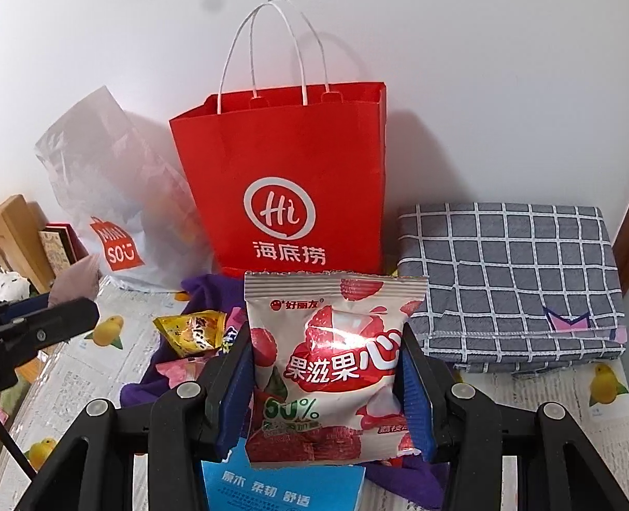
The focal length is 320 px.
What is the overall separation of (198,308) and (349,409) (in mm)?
372

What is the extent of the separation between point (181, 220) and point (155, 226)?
44 mm

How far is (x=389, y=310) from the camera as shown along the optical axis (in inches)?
4.25

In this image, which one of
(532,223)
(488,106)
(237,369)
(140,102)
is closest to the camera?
(237,369)

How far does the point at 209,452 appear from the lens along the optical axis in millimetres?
66

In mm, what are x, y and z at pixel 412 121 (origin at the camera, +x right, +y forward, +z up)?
(128, 381, 177)

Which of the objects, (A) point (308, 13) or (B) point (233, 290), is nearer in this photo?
(A) point (308, 13)

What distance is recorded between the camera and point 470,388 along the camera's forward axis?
7.6 centimetres

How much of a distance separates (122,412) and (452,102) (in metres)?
0.437

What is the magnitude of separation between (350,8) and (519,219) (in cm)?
36.3

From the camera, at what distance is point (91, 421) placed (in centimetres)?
5.9

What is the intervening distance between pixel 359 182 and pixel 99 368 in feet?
1.450

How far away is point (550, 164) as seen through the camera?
0.360 meters

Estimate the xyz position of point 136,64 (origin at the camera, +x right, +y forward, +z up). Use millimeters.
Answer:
(-290, 386, 302)

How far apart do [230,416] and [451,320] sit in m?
0.310

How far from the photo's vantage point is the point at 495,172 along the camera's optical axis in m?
0.393

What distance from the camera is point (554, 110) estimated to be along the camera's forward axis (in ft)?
1.020

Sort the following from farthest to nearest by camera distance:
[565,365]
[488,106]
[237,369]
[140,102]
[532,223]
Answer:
1. [140,102]
2. [532,223]
3. [488,106]
4. [565,365]
5. [237,369]

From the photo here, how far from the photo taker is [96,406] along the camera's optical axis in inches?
2.57

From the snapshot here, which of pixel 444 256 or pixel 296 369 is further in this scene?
pixel 444 256

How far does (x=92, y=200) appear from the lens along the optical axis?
0.341 meters

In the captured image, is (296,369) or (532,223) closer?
(296,369)

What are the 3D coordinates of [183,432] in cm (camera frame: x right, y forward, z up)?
(-3.1, 6.3, -4.2)
